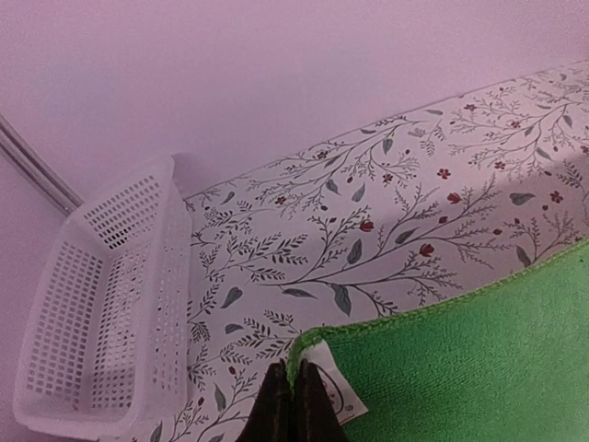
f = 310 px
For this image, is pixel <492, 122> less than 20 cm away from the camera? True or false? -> False.
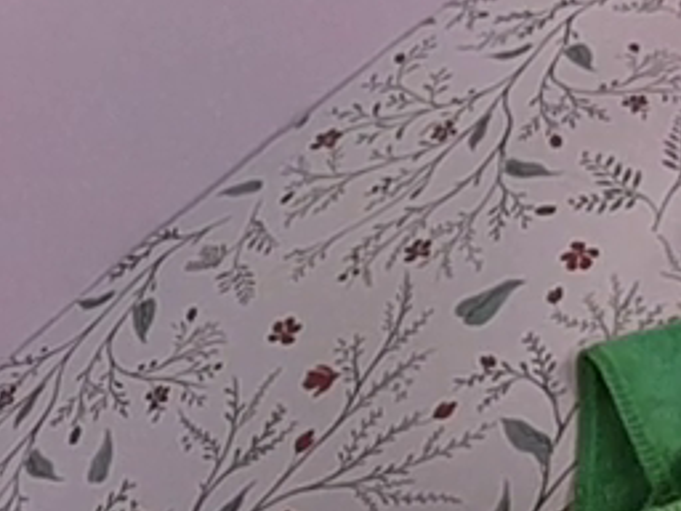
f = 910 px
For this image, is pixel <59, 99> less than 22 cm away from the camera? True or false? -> False.
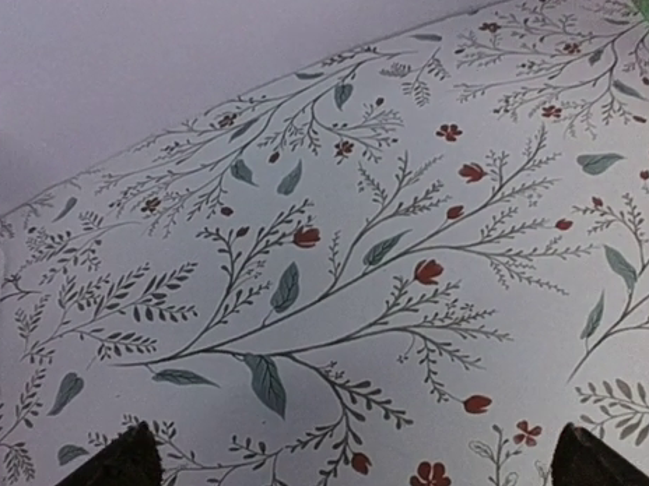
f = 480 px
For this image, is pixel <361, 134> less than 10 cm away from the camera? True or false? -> False.
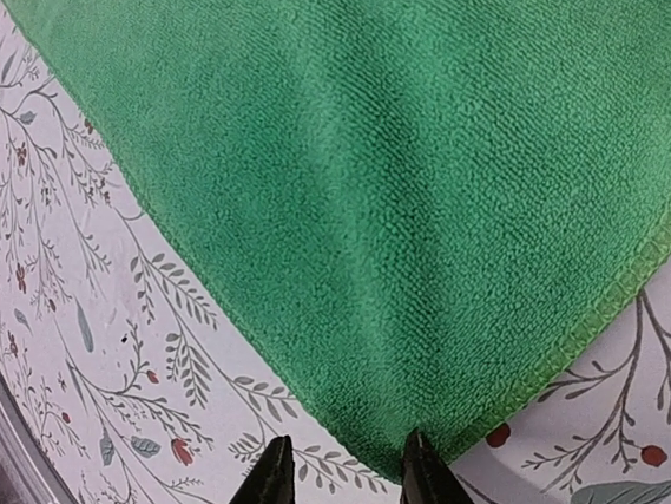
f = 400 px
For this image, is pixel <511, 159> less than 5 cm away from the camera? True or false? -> False.
